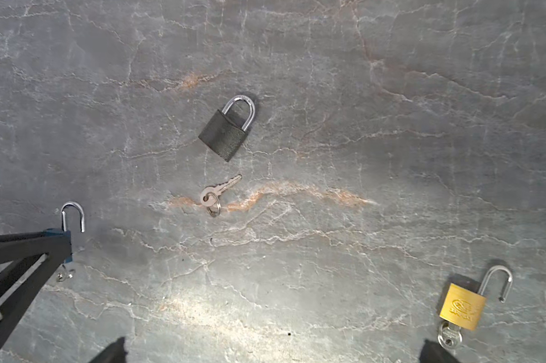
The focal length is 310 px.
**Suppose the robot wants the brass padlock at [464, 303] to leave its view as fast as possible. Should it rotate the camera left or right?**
left

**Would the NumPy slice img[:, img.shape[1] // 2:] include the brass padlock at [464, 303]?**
yes

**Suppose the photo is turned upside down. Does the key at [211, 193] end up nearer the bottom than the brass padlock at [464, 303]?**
yes

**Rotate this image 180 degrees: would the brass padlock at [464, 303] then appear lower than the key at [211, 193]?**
no

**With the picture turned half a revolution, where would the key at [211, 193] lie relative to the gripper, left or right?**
right

